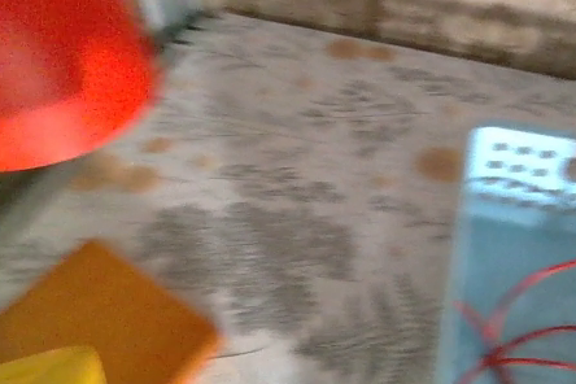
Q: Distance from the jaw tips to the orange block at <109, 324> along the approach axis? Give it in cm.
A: 16.2 cm ahead.
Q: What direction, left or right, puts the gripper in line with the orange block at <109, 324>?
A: Left, that's it.
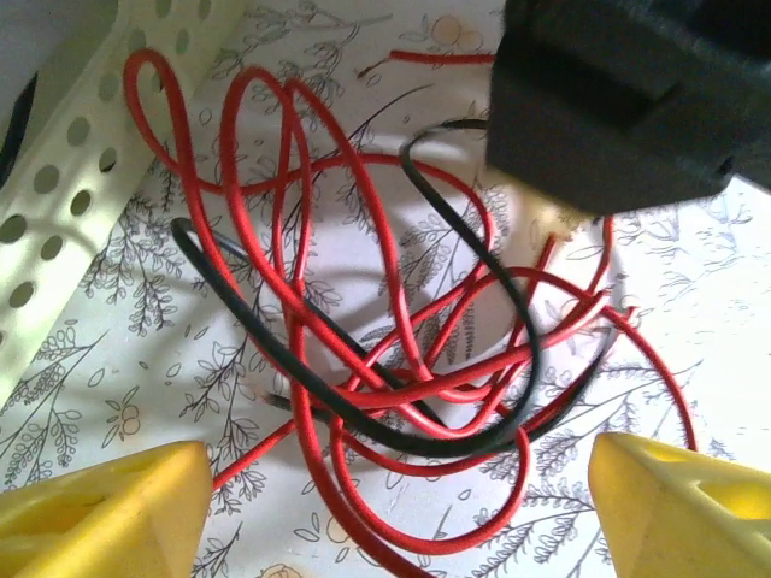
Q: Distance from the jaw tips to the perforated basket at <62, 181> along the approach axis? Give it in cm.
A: 5.1 cm ahead.
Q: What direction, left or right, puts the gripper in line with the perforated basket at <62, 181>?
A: Left, that's it.
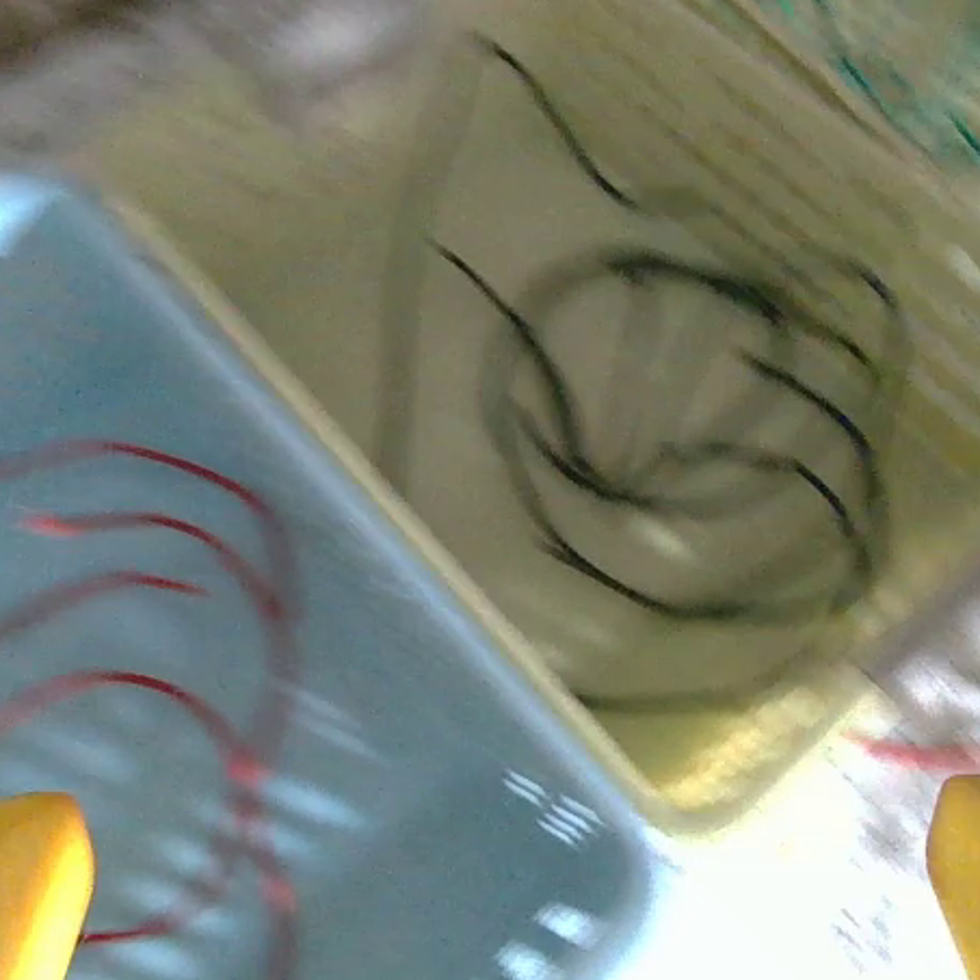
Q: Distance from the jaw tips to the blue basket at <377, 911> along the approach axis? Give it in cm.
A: 10.7 cm ahead.
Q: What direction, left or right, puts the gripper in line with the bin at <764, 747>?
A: Right, that's it.
